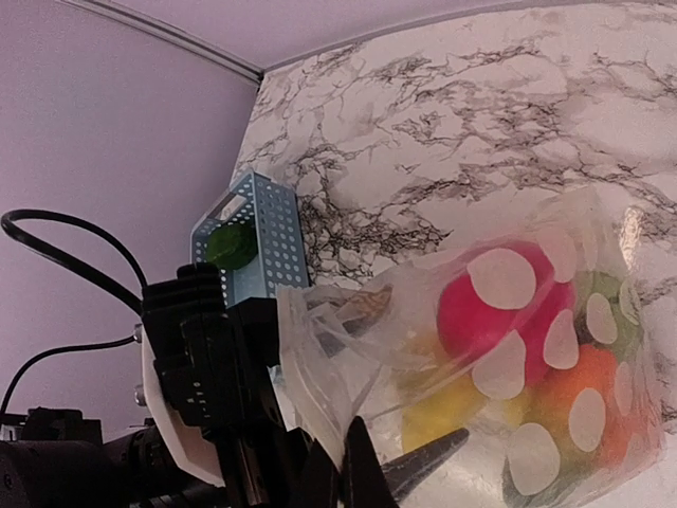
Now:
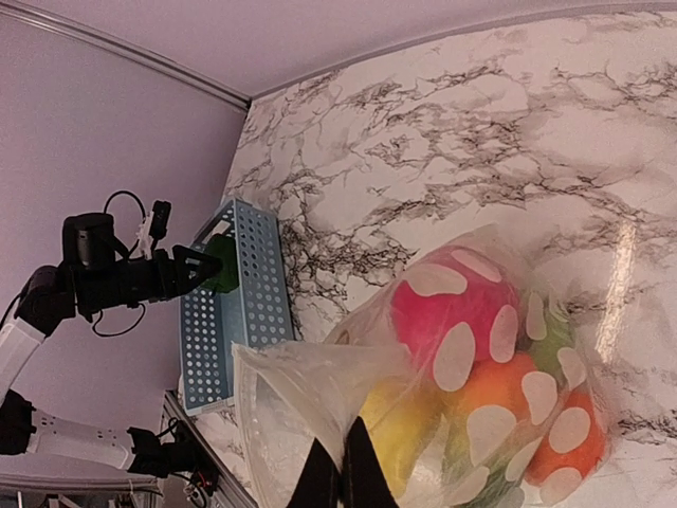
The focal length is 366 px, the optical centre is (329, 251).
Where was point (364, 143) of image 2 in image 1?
[391, 118]
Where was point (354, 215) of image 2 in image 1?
[381, 193]
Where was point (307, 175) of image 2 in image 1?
[328, 149]
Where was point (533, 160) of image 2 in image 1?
[573, 145]
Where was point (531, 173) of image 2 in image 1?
[571, 158]
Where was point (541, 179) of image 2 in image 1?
[580, 165]
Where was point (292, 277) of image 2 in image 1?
[312, 256]
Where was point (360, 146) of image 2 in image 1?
[386, 121]
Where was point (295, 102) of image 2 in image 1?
[313, 74]
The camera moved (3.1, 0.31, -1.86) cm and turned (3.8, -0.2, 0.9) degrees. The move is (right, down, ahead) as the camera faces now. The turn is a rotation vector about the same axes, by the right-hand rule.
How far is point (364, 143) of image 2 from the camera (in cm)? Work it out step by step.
Same point in image 1: (391, 118)
Lens distortion: too large to triangulate
Depth ≈ 46.3 cm
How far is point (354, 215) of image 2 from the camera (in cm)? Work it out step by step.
Same point in image 1: (381, 193)
Lens distortion: small
Without the rotation = (381, 193) rotated by (-3.8, 0.2, -0.9) degrees = (381, 217)
Parallax in x = 381 - 354 = 27 px
Pixels from centre = 381 - 329 = 52 px
Depth = (focal length × move right - pixels from centre × move ahead) / parallax = (366 × 3.1 - 52 × (-1.86)) / 27 = (1134.6 - (-96.72)) / 27 = 1231.32 / 27 = 45.6 cm
